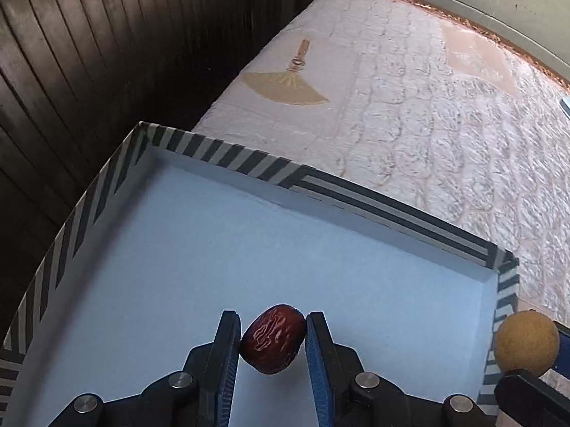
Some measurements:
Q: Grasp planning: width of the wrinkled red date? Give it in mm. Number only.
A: 28
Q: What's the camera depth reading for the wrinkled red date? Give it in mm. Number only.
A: 112
